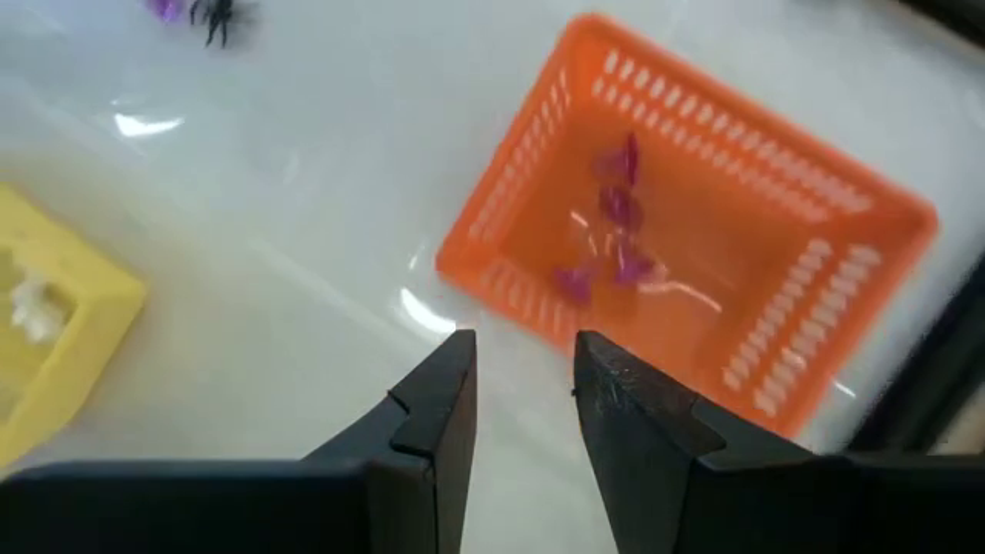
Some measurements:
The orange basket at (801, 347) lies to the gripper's right.
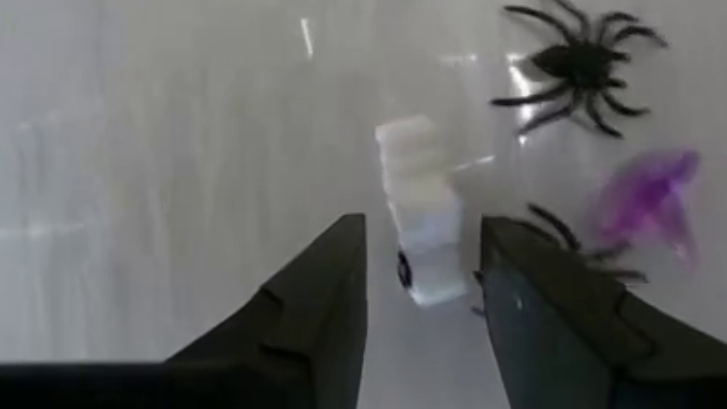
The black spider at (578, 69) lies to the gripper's right.
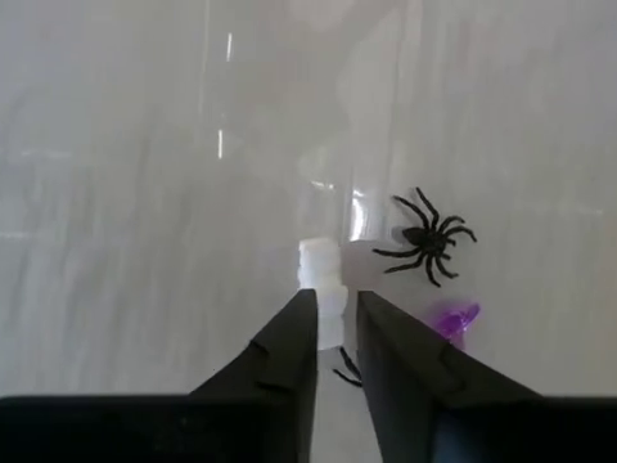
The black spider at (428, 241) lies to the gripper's right.
